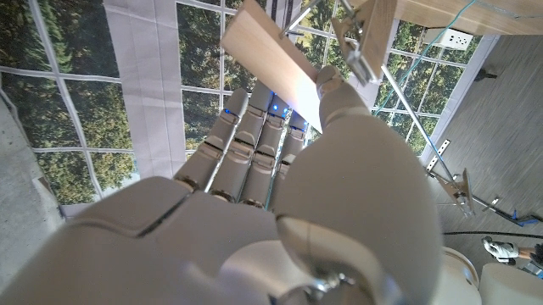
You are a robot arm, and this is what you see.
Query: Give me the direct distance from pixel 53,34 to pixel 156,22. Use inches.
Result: About 8.8 inches.
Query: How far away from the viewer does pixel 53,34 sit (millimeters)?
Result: It's 438 millimeters away.
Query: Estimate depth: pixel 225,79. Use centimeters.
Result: Roughly 58.1 centimeters.
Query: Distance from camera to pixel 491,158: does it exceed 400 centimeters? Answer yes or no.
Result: no
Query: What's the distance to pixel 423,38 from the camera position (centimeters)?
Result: 71.2 centimeters or so.
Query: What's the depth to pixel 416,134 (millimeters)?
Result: 902 millimeters.
